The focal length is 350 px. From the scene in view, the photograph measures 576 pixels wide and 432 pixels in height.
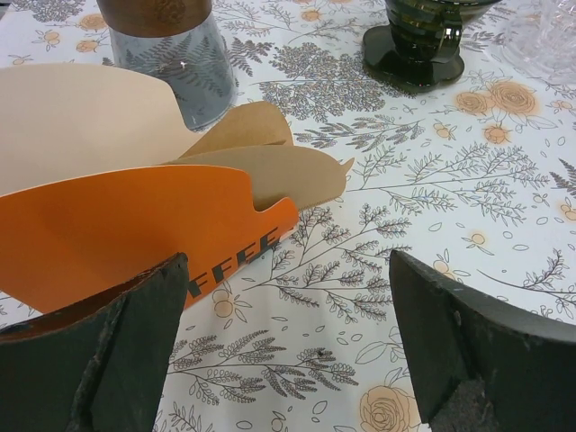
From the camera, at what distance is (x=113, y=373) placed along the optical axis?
0.087 meters

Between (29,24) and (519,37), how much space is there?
0.492 metres

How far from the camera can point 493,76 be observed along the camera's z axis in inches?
12.99

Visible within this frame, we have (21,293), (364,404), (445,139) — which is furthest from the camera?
(445,139)

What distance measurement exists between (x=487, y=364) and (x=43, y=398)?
89mm

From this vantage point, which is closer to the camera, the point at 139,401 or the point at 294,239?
the point at 139,401

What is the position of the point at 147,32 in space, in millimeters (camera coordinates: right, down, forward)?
(-89, -112, 212)

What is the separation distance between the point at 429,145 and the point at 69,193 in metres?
0.255

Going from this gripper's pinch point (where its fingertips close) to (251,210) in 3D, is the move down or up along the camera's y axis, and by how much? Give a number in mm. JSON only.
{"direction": "up", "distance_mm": 23}

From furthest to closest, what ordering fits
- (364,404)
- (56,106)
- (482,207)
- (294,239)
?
1. (482,207)
2. (294,239)
3. (364,404)
4. (56,106)

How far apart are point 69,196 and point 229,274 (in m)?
0.116

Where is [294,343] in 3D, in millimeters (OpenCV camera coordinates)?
(1, 71, 198)

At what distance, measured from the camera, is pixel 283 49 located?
1.099ft

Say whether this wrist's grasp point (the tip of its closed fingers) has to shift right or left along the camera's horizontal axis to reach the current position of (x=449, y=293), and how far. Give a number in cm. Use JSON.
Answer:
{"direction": "right", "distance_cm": 4.5}

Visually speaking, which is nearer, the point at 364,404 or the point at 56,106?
the point at 56,106

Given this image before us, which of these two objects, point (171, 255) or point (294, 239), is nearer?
point (171, 255)

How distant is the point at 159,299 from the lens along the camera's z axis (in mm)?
117

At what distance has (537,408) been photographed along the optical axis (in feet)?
0.208

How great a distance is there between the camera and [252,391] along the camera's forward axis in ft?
0.605

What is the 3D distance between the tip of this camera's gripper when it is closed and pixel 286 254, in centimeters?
7.7

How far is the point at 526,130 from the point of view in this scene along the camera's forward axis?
295 mm

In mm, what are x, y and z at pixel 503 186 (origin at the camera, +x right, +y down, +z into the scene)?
(158, -23, 263)

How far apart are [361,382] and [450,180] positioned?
0.160 meters

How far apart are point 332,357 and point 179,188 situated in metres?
0.128

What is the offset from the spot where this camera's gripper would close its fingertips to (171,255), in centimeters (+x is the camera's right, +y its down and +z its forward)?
(-5.1, -0.3, 0.3)

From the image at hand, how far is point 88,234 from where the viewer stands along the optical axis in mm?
114

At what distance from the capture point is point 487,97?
0.314m
